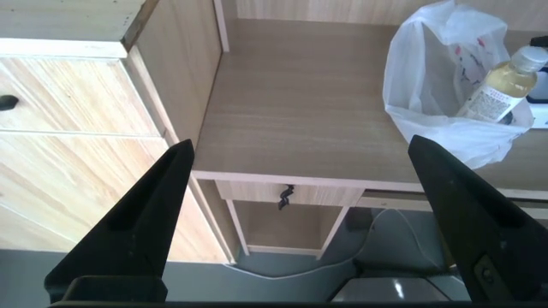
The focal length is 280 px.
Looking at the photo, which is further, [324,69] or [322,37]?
[322,37]

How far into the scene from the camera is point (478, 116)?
18.64 inches

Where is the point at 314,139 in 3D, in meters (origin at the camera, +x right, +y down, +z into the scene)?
(0.075, -0.036, 0.524)

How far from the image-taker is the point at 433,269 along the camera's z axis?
106.1 cm

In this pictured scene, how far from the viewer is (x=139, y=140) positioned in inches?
15.47

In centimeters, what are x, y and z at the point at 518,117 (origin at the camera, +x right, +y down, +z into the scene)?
(40.3, -6.8, 46.7)

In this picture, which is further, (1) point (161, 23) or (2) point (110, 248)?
(1) point (161, 23)

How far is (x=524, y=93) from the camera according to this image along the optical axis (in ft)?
1.384

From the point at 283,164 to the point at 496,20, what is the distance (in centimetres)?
45.4

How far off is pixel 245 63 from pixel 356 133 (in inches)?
11.58

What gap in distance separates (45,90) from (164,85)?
12.7 centimetres

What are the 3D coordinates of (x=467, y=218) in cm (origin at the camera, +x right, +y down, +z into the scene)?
(6.3, 1.9, 9.2)

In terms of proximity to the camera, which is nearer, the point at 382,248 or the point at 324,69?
the point at 324,69

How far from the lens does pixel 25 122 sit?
1.239 feet

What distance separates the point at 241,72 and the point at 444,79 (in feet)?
1.417

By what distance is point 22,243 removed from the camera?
40.34 inches

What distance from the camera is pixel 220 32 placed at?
0.617 metres

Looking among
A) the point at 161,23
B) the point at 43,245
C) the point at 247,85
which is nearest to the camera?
the point at 161,23

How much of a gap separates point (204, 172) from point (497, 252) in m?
0.443

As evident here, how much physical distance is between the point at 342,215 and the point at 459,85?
37.0cm

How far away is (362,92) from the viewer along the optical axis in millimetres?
594

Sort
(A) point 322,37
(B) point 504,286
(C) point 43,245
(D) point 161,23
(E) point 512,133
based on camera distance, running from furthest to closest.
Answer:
(C) point 43,245
(A) point 322,37
(E) point 512,133
(D) point 161,23
(B) point 504,286

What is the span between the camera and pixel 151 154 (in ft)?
1.378
